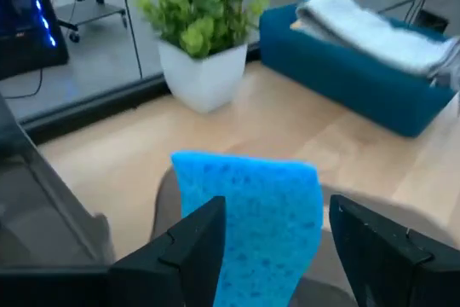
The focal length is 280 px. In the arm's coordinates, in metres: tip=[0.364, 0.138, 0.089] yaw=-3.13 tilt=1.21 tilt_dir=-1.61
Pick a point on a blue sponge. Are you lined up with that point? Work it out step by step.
Blue sponge: at (261, 209)
Going straight down, the gripper lands at: (267, 231)
Gap right in the picture ≈ -0.004 m
Gap up in the picture ≈ 0.007 m
Picture right, in the arm's axes = (cos(yaw), sin(yaw)) = (cos(-3.13), sin(-3.13)) = (-1.000, -0.012)
Picture up, in the arm's axes = (-sin(yaw), cos(yaw)) = (0.012, -1.000)
Move = gap right × picture right + gap up × picture up = -0.004 × (-1.000, -0.012) + 0.007 × (0.012, -1.000) = (0.004, -0.007) m
New position = tip + move = (0.364, 0.138) + (0.004, -0.007) = (0.368, 0.131) m
Length of the move = √(0.004² + (-0.007)²) = 0.008 m
Lined up (within 0.02 m)? 0.008 < 0.02, so yes
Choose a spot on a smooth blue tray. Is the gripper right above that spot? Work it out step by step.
Smooth blue tray: at (351, 81)
Going straight down, the gripper lands at: (267, 231)
Gap right in the picture ≈ 0.112 m
Gap up in the picture ≈ 0.230 m
Picture right, in the arm's axes = (cos(yaw), sin(yaw)) = (cos(-3.13), sin(-3.13)) = (-1.000, -0.012)
Picture up, in the arm's axes = (-sin(yaw), cos(yaw)) = (0.012, -1.000)
Move = gap right × picture right + gap up × picture up = 0.112 × (-1.000, -0.012) + 0.230 × (0.012, -1.000) = (-0.109, -0.231) m
New position = tip + move = (0.364, 0.138) + (-0.109, -0.231) = (0.255, -0.093) m
Length of the move = √((-0.109)² + (-0.231)²) = 0.255 m
Lined up (within 0.02 m)? 0.255 ≥ 0.02, so no
